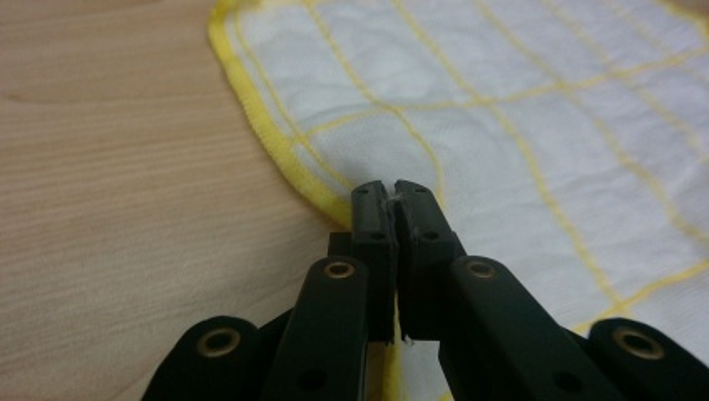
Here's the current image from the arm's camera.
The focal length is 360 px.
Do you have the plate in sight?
No.
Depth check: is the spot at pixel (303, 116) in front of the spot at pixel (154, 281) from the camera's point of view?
No.
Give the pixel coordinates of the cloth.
(517, 126)
